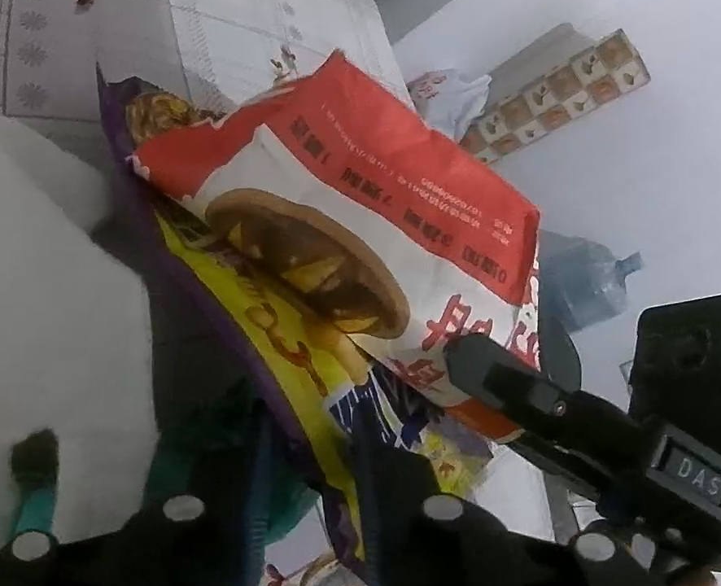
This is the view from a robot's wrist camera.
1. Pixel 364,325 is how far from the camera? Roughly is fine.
6 inches.
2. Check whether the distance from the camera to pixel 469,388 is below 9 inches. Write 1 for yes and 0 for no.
1
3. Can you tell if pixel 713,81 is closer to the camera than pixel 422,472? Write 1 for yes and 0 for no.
0
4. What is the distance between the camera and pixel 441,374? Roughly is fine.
6 inches.
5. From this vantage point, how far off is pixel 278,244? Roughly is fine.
6 inches.
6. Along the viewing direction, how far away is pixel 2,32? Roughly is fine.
6 inches.
